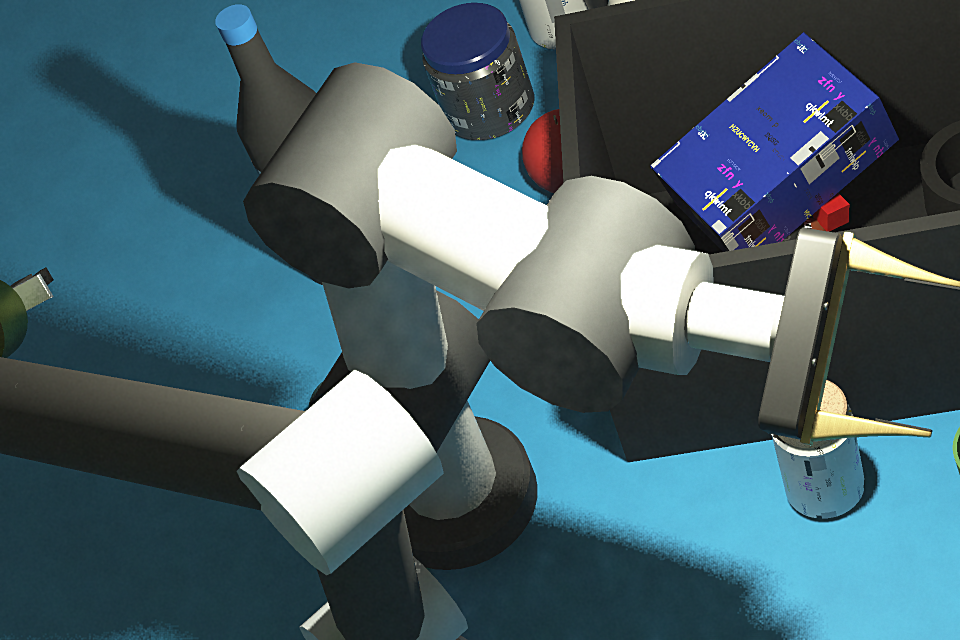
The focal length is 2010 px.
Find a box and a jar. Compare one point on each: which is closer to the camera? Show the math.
Box: at (776, 149), depth ≈ 157.8 cm
Jar: at (477, 71), depth ≈ 183.7 cm
Depths: 157.8 < 183.7
Closer to the camera: box
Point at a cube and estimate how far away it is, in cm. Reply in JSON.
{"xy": [833, 213], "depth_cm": 161.1}
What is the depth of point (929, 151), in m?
1.689
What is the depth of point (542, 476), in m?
1.643
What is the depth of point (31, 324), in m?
1.903
